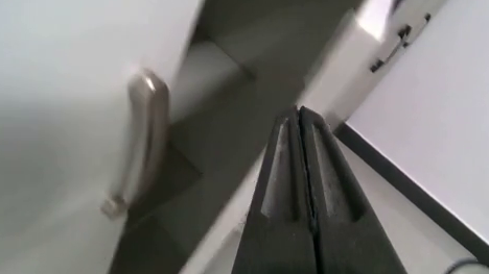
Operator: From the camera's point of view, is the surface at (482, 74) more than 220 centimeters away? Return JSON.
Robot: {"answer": false}
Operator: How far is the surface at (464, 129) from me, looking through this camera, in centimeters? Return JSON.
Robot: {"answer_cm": 95.6}
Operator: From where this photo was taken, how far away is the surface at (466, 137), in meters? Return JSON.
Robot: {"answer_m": 0.961}
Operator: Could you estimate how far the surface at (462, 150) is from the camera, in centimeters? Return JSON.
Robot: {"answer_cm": 98.2}
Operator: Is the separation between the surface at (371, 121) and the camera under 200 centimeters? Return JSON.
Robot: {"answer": true}
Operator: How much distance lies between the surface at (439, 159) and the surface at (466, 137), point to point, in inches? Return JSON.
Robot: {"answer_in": 4.4}
